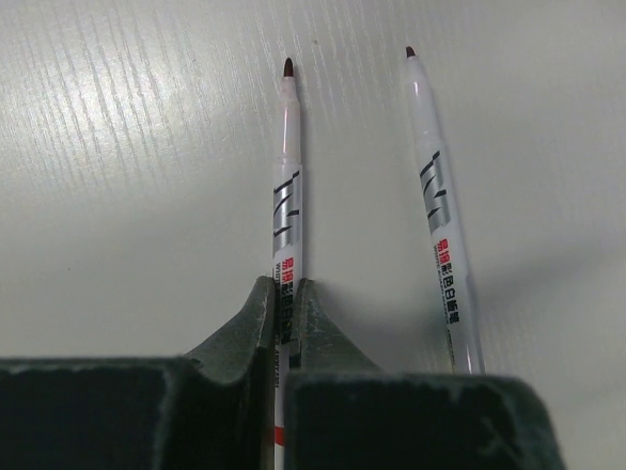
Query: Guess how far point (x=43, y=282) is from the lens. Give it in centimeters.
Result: The camera is 14.7 centimeters from point (x=43, y=282).
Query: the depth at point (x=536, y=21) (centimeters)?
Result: It's 14.4 centimeters away.
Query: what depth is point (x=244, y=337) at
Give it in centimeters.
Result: 9.3 centimeters or so.
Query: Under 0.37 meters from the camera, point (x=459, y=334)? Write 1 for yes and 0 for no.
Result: 1
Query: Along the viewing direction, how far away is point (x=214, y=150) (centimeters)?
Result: About 14.5 centimeters from the camera.
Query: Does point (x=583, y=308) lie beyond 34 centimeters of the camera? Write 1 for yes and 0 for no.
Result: 0
